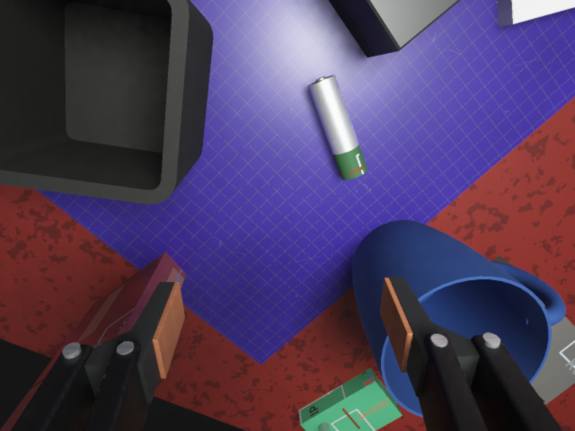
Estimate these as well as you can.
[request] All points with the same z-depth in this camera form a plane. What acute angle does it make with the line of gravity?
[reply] 70°
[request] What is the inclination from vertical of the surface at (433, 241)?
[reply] 4°
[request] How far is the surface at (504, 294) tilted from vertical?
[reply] 2°
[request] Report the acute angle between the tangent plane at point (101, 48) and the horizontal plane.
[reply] 0°
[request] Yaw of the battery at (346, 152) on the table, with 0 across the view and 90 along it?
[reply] 68°
